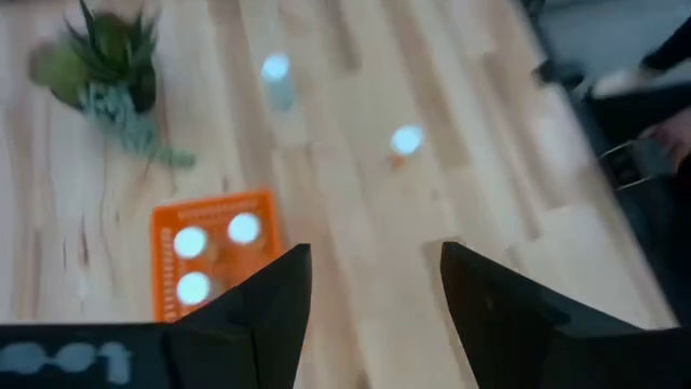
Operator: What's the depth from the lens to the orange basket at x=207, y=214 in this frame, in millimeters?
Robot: The orange basket at x=207, y=214 appears at a camera distance of 321 millimeters.
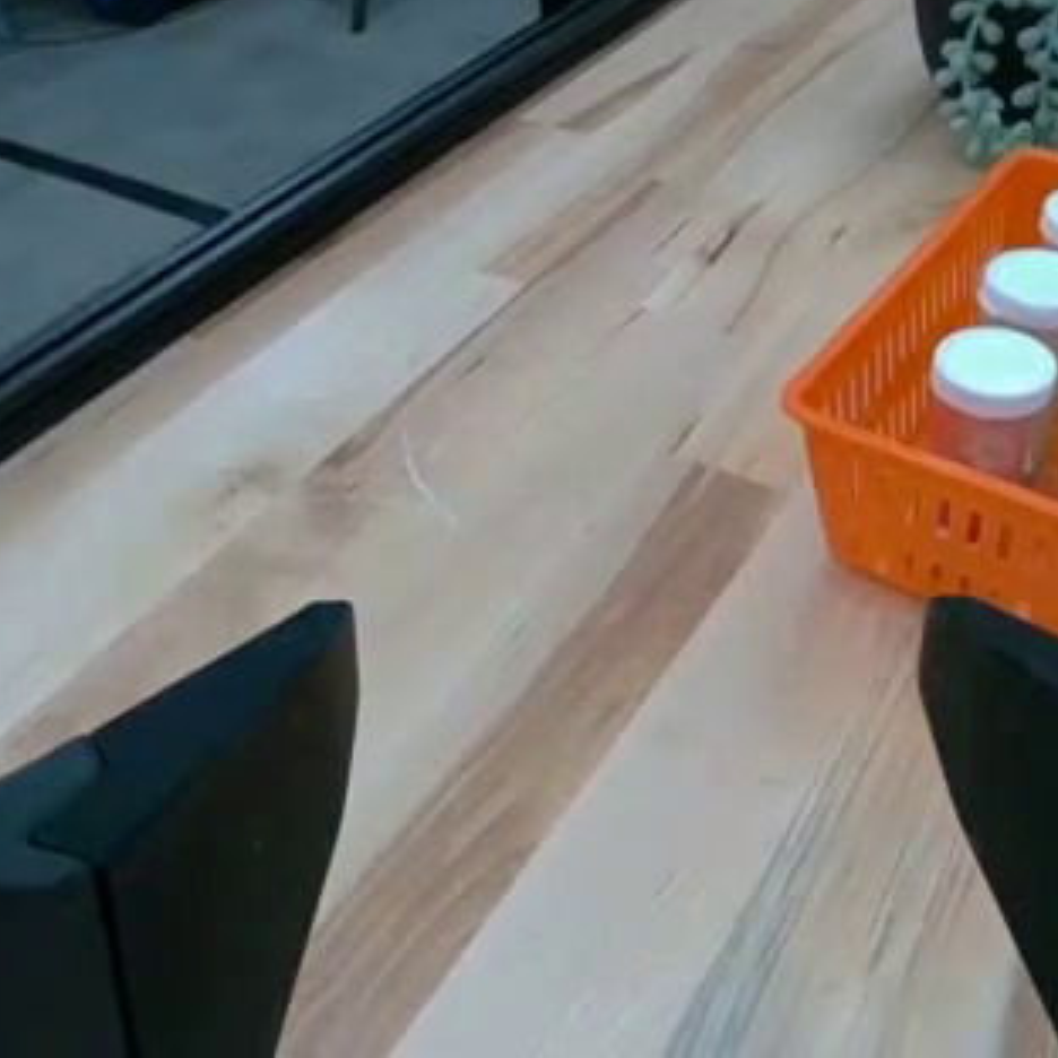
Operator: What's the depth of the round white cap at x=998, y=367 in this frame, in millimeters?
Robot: The round white cap at x=998, y=367 appears at a camera distance of 246 millimeters.
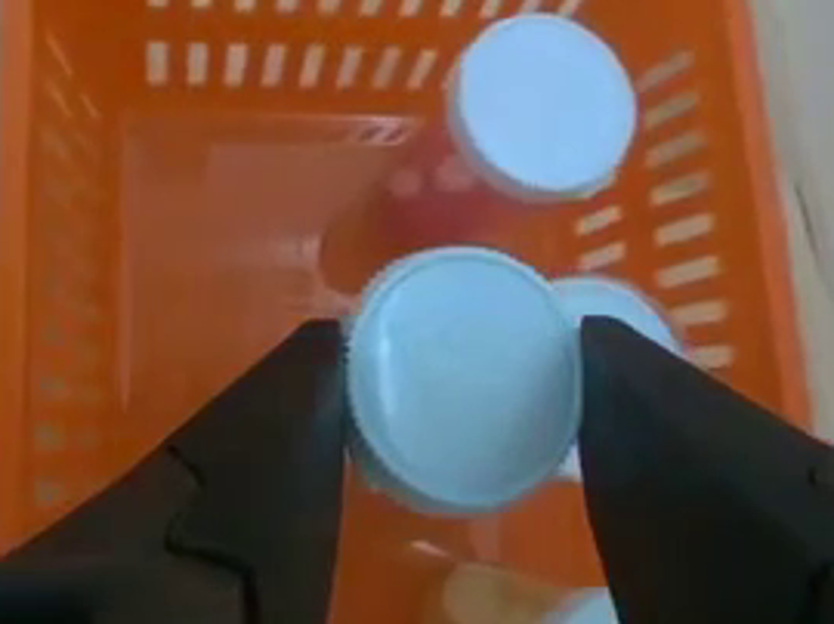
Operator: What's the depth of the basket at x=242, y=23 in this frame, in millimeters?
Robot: The basket at x=242, y=23 appears at a camera distance of 171 millimeters.
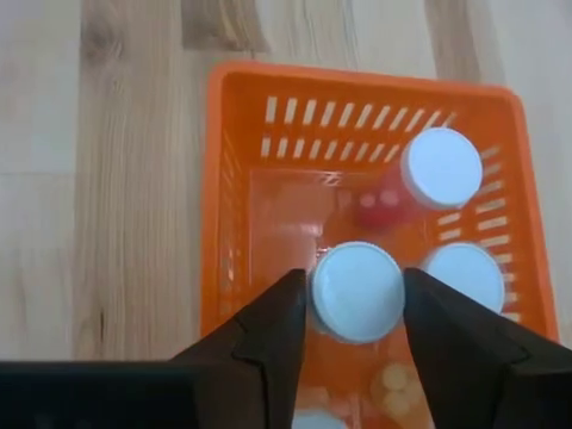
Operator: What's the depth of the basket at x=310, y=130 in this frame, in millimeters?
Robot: The basket at x=310, y=130 appears at a camera distance of 153 millimeters.
